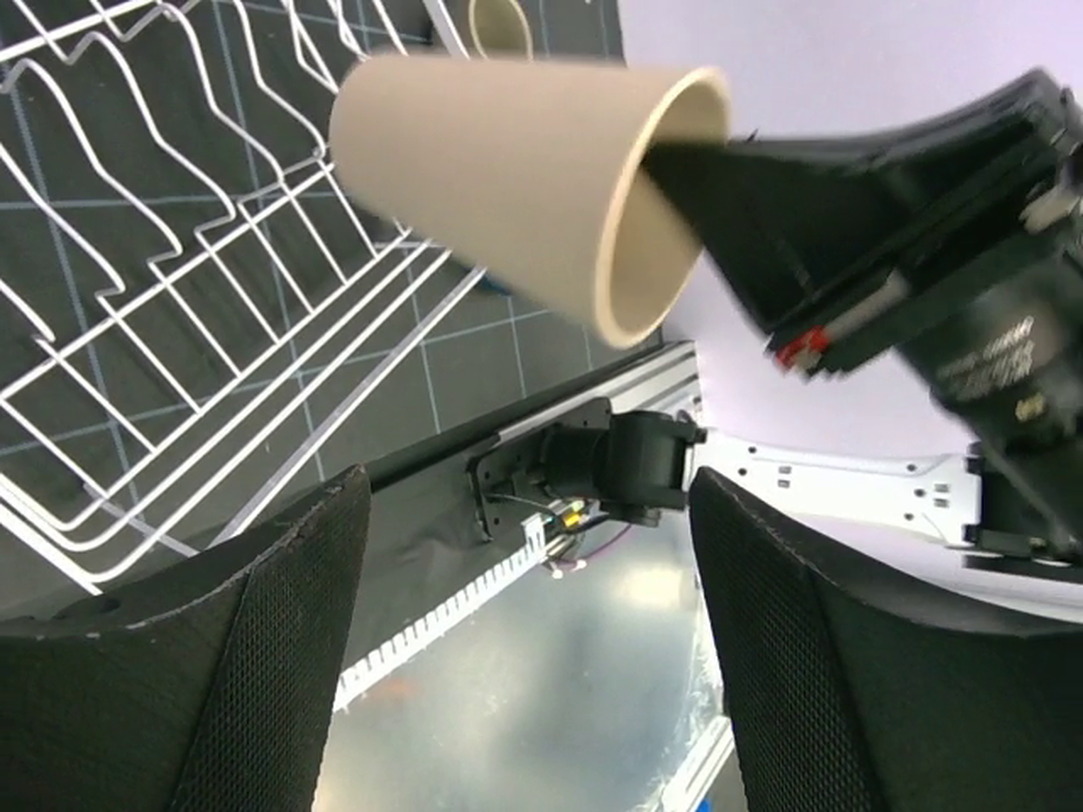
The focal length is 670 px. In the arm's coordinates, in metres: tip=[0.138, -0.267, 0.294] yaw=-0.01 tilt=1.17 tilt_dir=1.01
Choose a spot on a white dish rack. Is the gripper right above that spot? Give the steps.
White dish rack: pixel (129, 508)
Where the gripper would land: (87, 455)
Error right in the image: about 0.019 m
Error up in the image: about -0.028 m
Image right, in the arm's axes = (cos(yaw), sin(yaw)) = (cos(-0.01), sin(-0.01)) = (1.000, -0.010)
Image up, in the arm's axes = (-sin(yaw), cos(yaw)) = (0.010, 1.000)
Move = error right * image right + error up * image up = 0.019 * (1.000, -0.010) + (-0.028) * (0.010, 1.000) = (0.019, -0.028) m
Goal = tip + move = (0.138, -0.267) + (0.019, -0.028) = (0.157, -0.295) m
Length of the move = sqrt(0.019^2 + (-0.028)^2) = 0.034 m
Lined up (within 0.02 m)? 0.034 >= 0.02, so no
